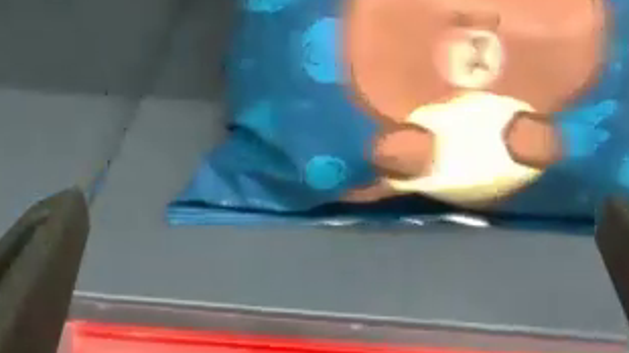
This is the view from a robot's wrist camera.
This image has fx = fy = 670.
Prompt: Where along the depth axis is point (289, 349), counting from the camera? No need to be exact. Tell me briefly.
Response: Roughly 23cm.

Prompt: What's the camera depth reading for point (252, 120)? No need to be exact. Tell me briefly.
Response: Approximately 25cm.

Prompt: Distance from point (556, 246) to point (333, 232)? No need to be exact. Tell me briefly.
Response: Around 9cm.

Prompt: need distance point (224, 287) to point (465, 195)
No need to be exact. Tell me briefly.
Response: It comes to 10cm.

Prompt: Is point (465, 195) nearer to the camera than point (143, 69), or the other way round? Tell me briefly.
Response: Point (465, 195) is nearer.

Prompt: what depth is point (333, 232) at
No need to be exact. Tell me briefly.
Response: Around 27cm.

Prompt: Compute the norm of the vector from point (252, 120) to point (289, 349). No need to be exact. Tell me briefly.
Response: Around 8cm, point to point.

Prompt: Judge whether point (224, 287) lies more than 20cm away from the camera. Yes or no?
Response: Yes.

